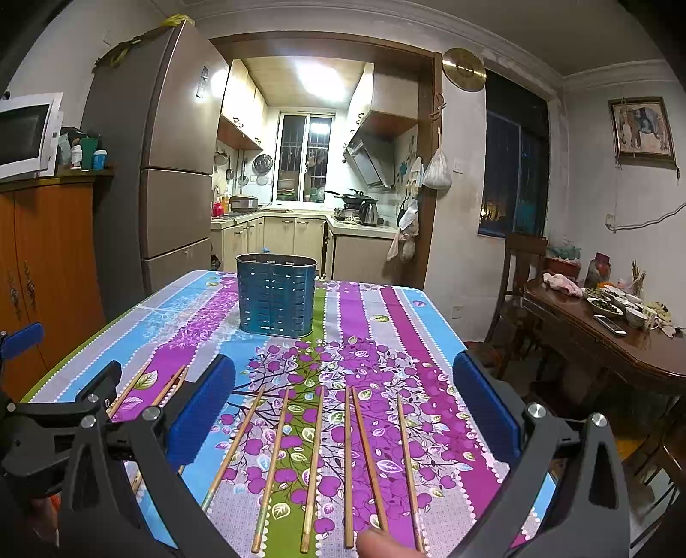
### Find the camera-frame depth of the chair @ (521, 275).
Approximately 1.71 m

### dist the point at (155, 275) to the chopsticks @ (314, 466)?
Approximately 1.00 m

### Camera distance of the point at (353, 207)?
Approximately 2.45 m

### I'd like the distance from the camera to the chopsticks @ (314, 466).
Approximately 0.23 m

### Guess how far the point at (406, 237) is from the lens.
Approximately 1.67 m

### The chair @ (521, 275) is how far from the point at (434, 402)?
Approximately 1.85 m

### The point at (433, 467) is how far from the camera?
Approximately 0.24 m

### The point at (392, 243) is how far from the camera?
Approximately 1.79 m

